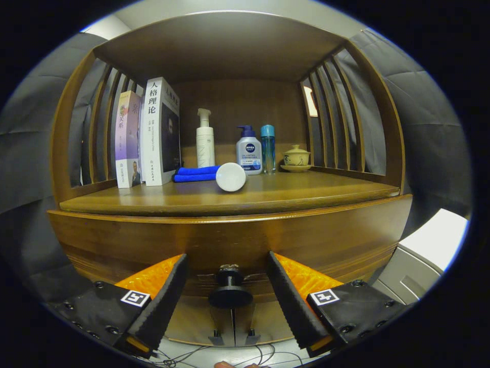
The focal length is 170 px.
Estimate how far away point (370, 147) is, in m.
0.69
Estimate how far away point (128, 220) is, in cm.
13.8
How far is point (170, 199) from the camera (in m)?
0.18
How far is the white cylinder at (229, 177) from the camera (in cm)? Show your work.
Actual span ≈ 3.8 cm
Edges: (215, 177), (246, 177)
Apparent span = 246 - 215 = 31 px
Depth = focal length × actual span / apparent span = 170 × 3.8 / 31 = 20.8 cm
